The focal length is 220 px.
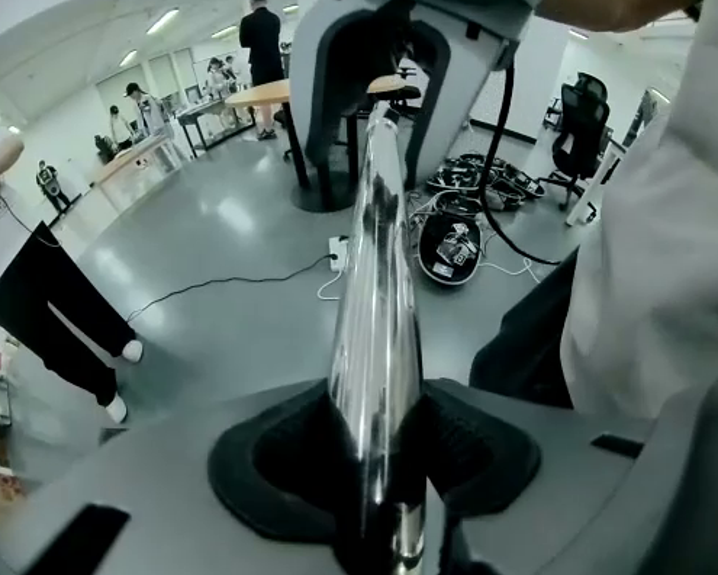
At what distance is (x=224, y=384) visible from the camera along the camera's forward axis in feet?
2.721

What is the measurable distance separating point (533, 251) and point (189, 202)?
2.752m

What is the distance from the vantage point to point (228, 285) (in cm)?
111.0

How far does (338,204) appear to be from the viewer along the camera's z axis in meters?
1.438

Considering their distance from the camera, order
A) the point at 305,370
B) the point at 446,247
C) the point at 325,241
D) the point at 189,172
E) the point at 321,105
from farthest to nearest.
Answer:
the point at 189,172, the point at 325,241, the point at 446,247, the point at 305,370, the point at 321,105

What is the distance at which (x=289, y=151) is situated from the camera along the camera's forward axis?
193.2 cm

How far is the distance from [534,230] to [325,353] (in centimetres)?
158.4

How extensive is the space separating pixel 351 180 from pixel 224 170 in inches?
57.50

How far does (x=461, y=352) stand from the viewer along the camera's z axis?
2.857 ft

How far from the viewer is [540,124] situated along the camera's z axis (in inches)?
80.87

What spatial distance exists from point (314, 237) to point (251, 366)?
0.778 meters

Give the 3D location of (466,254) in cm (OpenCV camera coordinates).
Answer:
(51.6, -15.4, 98.2)

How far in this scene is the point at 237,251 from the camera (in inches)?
49.20

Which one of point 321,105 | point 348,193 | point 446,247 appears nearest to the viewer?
point 321,105

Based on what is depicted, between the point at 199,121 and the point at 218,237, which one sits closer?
the point at 218,237

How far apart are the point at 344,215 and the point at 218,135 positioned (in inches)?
113.90

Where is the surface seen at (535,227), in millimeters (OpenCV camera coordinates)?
(1283, -422, 1288)

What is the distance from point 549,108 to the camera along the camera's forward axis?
1.820 meters

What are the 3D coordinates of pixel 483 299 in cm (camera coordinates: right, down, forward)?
(61.7, 6.8, 100.0)

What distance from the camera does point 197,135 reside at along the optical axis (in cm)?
226.7

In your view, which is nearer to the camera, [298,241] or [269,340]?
[269,340]

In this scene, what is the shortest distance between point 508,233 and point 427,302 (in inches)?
32.90

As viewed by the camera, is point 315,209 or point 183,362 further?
point 315,209
